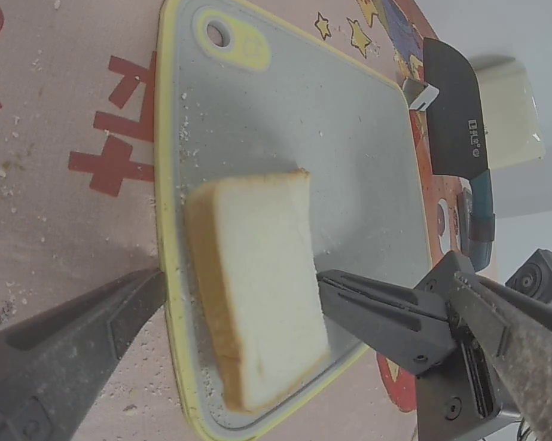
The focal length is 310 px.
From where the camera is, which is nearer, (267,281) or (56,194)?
(56,194)

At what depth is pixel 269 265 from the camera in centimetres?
11.5

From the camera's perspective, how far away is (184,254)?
11.0cm

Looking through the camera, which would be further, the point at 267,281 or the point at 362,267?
the point at 362,267

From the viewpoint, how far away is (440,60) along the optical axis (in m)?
0.28

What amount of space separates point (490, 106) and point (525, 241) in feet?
2.83

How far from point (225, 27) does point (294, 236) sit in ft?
0.32

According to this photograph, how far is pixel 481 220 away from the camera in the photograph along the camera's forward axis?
309 millimetres

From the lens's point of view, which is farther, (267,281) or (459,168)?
(459,168)

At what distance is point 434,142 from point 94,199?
1.135 ft

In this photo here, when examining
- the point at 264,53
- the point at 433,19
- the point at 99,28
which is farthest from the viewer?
the point at 433,19

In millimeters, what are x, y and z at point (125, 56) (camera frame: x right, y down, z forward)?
(-54, -54, 93)

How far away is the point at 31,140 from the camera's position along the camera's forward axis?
2.96 inches

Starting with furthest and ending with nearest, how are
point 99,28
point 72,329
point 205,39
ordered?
point 205,39 → point 99,28 → point 72,329

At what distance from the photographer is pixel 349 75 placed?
0.663ft

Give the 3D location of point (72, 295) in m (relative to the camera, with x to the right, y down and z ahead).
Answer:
(-0.059, 0.025, 0.085)

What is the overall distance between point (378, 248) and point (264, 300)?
12.6 cm

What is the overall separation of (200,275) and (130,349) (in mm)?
33

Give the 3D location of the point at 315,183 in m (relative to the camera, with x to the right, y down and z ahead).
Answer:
(0.021, -0.019, 0.165)

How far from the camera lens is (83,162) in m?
0.09

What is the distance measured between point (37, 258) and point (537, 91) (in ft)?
3.65

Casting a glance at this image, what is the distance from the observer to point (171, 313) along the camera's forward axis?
106 millimetres

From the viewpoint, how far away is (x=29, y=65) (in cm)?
7.1
